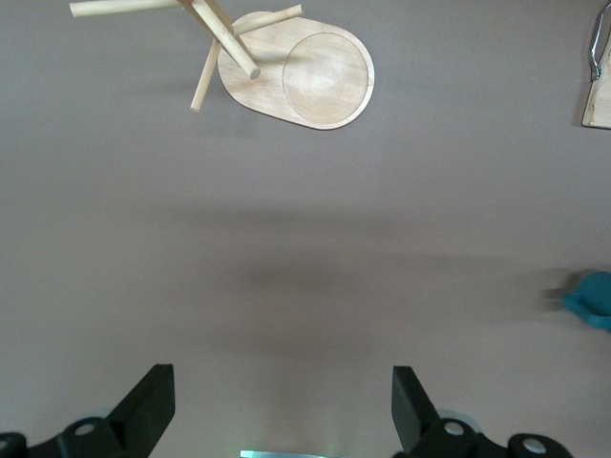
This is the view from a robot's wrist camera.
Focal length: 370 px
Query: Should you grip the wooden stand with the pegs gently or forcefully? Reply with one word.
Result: Gently
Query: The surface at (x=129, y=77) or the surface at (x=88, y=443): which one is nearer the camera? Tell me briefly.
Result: I'd say the surface at (x=88, y=443).
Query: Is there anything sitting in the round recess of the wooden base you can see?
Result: No, it's empty
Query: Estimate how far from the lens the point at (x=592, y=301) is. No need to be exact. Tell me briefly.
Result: I'd say 54 cm.
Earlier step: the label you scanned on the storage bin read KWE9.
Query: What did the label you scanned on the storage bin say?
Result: KWE9
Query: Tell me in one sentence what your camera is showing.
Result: A light wooden stand with pegs and a rounded base sits on a grey surface, with part of a wooden item with a metal handle and a teal object at the right edge and two black gripper fingers at the bottom.
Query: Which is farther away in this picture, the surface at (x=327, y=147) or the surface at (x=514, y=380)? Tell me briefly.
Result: The surface at (x=514, y=380) is further.
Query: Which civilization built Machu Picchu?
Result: The Inca
